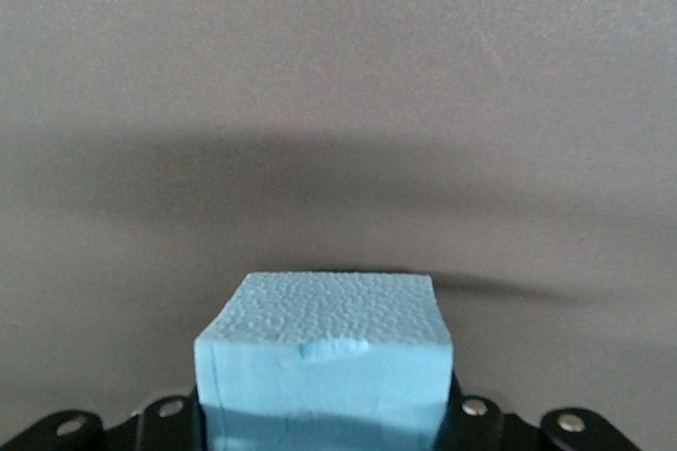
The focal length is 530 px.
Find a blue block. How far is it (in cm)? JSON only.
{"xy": [324, 367], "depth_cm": 11.6}
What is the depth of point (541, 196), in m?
0.176
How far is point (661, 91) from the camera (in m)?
0.165
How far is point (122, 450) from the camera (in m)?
0.109
